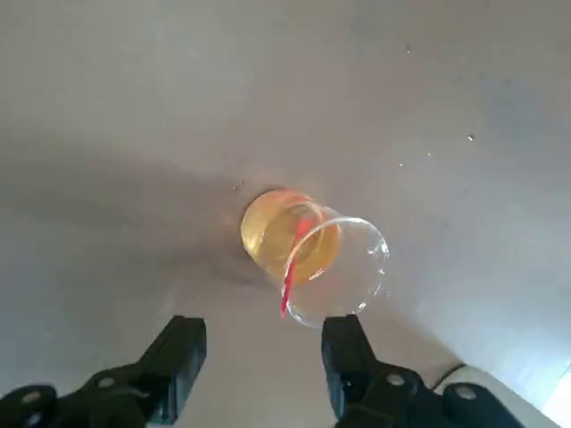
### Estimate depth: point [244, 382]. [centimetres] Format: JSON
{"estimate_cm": 34}

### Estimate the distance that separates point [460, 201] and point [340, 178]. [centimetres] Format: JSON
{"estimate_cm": 16}

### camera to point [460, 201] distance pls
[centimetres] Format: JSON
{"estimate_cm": 38}

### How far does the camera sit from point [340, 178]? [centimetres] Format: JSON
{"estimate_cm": 31}

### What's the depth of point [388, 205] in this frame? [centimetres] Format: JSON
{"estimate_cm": 34}

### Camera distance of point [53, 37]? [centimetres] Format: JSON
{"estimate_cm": 20}

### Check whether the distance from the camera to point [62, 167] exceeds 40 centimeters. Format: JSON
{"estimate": false}

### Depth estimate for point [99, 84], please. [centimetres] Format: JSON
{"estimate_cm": 22}

